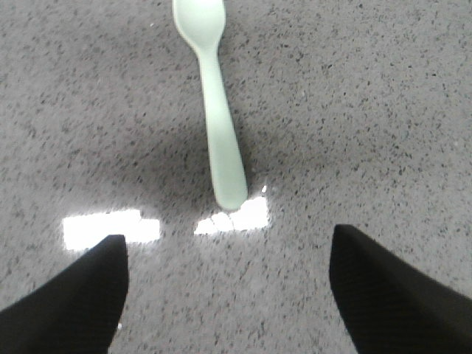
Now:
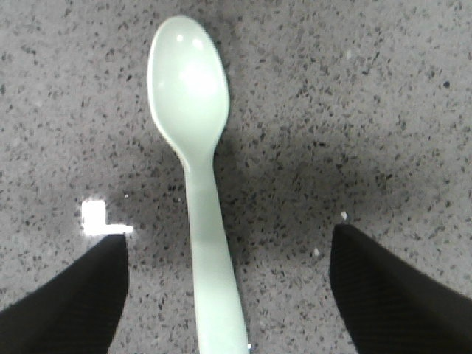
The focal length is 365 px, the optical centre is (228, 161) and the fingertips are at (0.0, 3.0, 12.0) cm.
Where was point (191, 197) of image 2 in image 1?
[204, 77]
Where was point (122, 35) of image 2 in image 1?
out of view
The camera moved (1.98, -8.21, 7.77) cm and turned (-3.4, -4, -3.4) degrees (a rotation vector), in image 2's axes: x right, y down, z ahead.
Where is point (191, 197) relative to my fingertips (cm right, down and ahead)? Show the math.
Same point in image 1: (204, 77)
Lens distortion: small
Corrected for the turn = (204, 77) rotated by (3.4, 4, 3.4) degrees = (235, 53)
Disparity in y = 53 - 197 = -144 px
Pixels from centre = 53 - 161 = -108 px
Depth = (focal length * move down - pixels from centre * move ahead) / disparity = (365 * (-8.21) - (-108) * 7.77) / (-144) = (-2996.65 - (-839.16)) / (-144) = -2157.49 / (-144) = 15.0 cm
Right of the camera = (x - centre x) * depth / focal length = (191 - 228) * 15.0 / 365 = -1.5 cm
Down from the camera = (y - centre y) * depth / focal length = (197 - 161) * 15.0 / 365 = 1.5 cm
From the fingertips = (right, down, depth) - fingertips = (-1.5, 1.5, 15.0) - (0.0, 3.0, 12.0) = (-1.5, -1.5, 3.0) cm
Between the fingers? no
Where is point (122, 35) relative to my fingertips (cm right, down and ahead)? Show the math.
Same point in image 1: out of view, so can't triangulate
Depth ~ 15.3 cm
Right of the camera = (x - centre x) * depth / focal length = (122 - 228) * 15.3 / 365 = -4.4 cm
Down from the camera = (y - centre y) * depth / focal length = (35 - 161) * 15.3 / 365 = -5.3 cm
From the fingertips = (right, down, depth) - fingertips = (-4.4, -5.3, 15.3) - (0.0, 3.0, 12.0) = (-4.4, -8.3, 3.3) cm
Between the fingers? no
